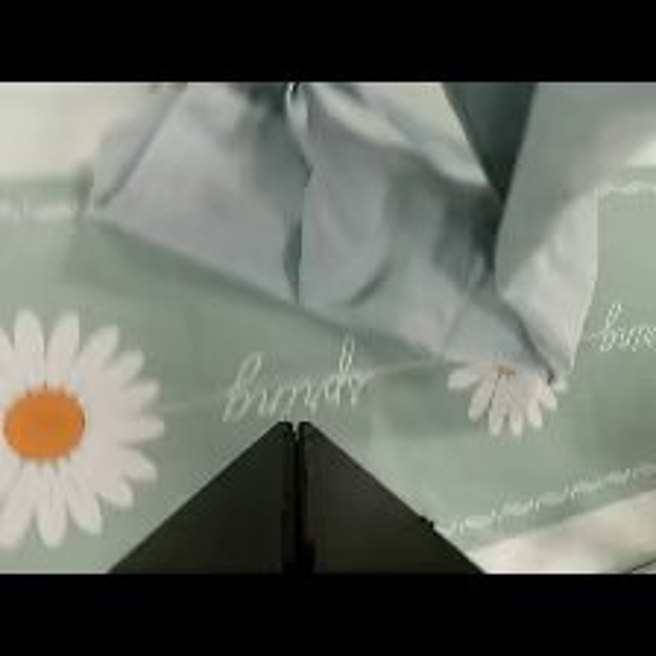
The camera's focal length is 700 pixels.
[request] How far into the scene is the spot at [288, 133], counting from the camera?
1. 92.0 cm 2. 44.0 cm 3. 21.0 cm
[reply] 2.
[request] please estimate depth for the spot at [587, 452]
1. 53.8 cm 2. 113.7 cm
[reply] 1.
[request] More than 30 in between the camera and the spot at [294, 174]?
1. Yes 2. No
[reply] 2.
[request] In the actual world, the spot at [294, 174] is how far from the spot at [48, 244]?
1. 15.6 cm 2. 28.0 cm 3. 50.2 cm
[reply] 1.
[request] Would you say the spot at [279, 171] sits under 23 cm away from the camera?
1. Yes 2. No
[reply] 2.
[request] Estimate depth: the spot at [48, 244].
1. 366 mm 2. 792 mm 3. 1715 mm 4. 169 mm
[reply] 1.
